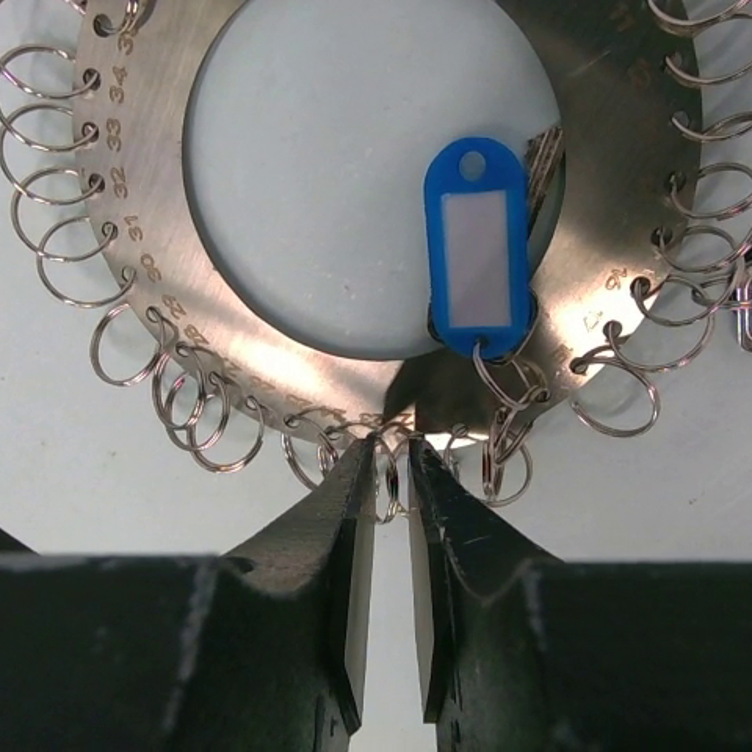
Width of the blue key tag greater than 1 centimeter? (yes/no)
Yes
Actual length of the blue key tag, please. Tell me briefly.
close to 4.8 centimeters
